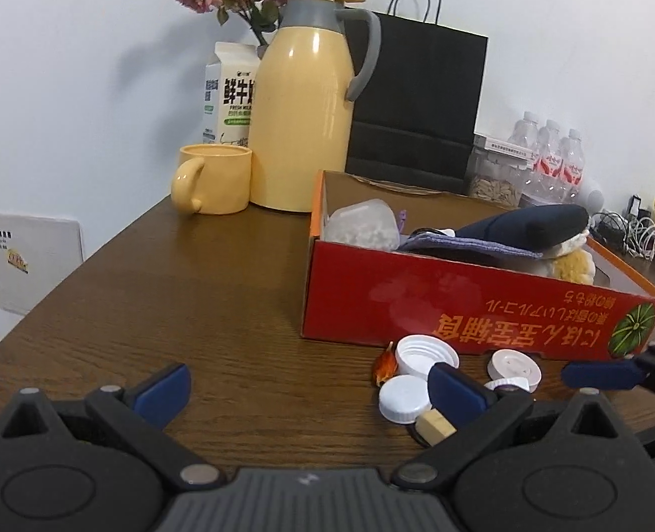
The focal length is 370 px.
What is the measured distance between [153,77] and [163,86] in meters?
0.03

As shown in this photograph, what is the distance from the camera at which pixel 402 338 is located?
0.24 metres

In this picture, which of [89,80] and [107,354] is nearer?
[107,354]

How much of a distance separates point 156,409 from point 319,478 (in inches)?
2.75

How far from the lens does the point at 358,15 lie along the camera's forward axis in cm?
39.3

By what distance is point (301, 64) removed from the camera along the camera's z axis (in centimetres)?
41.3

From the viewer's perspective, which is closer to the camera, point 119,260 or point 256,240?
point 119,260

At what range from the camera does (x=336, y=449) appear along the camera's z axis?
0.549ft

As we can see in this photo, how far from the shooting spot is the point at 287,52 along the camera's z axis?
0.41 metres

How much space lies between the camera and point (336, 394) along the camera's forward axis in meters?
0.20

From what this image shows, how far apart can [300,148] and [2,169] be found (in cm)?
86.6

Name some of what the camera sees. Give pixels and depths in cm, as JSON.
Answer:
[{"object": "yellow mug", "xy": [213, 178], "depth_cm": 42.3}, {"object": "red cardboard box", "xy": [463, 310], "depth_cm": 23.0}, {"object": "yellow thermos", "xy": [308, 111], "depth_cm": 43.7}, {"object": "plastic bag", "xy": [363, 228], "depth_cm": 32.9}, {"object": "purple cloth", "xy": [468, 243], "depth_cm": 24.4}, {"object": "milk carton", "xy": [228, 91], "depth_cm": 49.2}]

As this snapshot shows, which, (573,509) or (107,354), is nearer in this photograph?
(573,509)

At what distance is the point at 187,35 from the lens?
600mm

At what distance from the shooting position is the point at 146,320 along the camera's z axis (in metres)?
0.23

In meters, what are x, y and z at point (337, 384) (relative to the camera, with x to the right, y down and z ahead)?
(0.006, 0.069, 0.210)

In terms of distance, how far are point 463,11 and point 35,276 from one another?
1.24 meters

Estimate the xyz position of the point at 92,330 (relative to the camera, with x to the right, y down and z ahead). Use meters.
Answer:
(-0.159, 0.043, 0.213)
